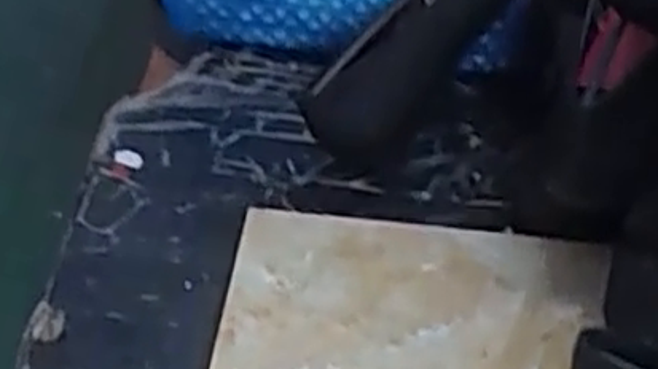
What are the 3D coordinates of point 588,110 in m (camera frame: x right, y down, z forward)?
(0.119, -0.034, 0.487)

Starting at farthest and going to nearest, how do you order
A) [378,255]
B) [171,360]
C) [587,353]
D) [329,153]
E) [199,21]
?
[199,21] > [329,153] > [378,255] > [171,360] > [587,353]

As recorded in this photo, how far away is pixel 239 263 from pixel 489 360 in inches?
5.75

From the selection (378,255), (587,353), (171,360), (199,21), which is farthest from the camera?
(199,21)

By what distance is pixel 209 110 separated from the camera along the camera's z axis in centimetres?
71.9

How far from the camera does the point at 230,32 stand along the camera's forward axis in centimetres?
79.7

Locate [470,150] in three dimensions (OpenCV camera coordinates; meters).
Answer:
(0.094, -0.023, 0.710)

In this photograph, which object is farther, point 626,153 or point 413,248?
point 413,248

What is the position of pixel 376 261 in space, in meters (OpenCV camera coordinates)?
(0.027, 0.043, 0.605)

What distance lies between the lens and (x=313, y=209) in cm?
65.1

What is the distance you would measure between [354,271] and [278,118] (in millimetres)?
160

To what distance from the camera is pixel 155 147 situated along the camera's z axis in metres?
0.69

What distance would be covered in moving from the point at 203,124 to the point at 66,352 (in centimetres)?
20.3

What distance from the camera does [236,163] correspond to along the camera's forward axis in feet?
2.25

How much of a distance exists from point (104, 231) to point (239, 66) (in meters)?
0.21

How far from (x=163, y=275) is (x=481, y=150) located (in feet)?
0.76

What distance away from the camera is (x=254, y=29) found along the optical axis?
78.8 centimetres

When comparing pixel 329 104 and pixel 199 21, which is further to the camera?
pixel 199 21

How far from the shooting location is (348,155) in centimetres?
67.4

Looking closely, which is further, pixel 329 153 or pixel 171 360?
pixel 329 153

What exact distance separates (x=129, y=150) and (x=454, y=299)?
232mm

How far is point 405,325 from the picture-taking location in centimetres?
56.7

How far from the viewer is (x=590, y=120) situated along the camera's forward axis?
1.615 ft
